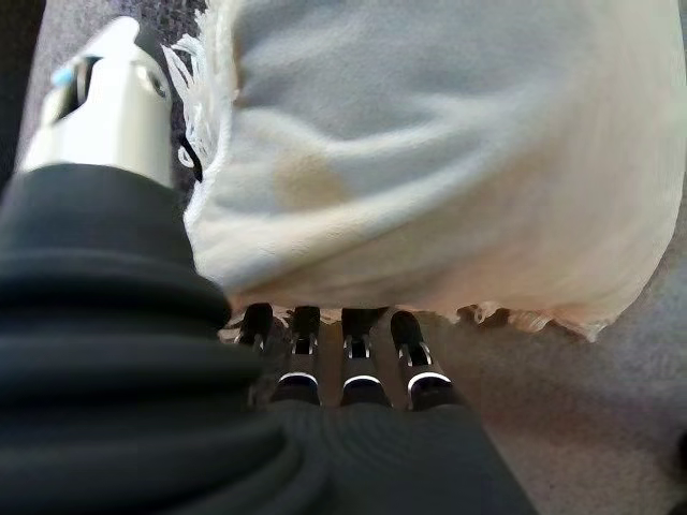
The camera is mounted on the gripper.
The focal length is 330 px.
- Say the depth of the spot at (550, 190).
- roughly 13.8 centimetres
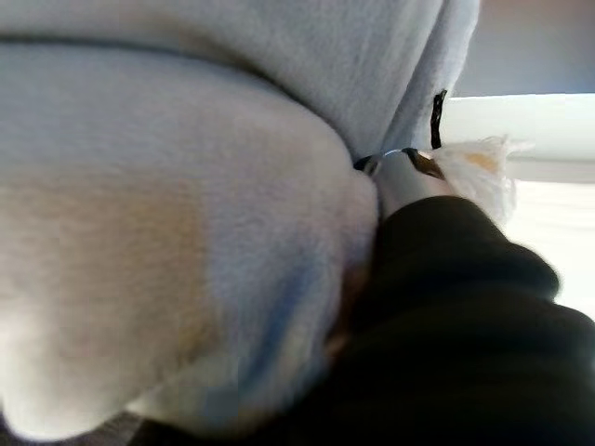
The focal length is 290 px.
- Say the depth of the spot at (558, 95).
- roughly 40.9 centimetres
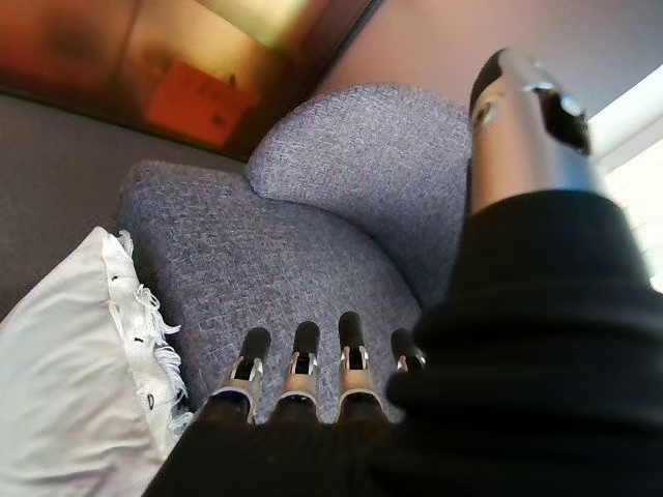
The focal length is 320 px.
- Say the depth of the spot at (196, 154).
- roughly 115.8 centimetres
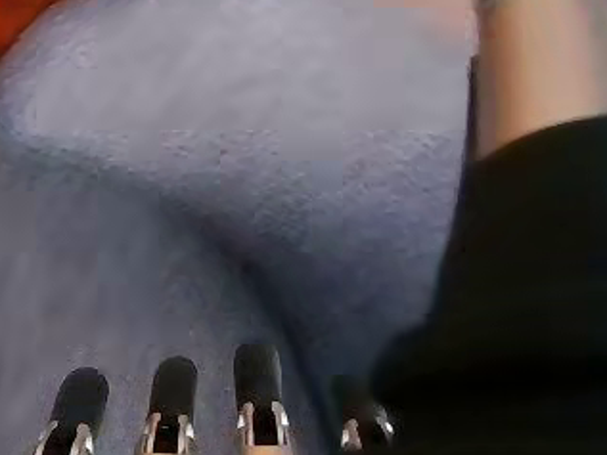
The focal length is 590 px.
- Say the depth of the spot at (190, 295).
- roughly 60.6 centimetres
